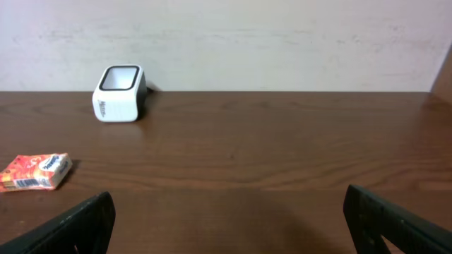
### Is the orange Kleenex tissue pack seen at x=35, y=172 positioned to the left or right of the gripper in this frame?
left

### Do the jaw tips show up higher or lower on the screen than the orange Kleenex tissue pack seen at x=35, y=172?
lower

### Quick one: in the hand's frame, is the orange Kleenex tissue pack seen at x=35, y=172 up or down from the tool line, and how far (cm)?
11.4 cm down

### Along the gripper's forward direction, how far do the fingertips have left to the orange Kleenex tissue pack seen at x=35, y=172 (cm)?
about 17.9 cm

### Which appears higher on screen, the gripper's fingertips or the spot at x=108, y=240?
the gripper's fingertips

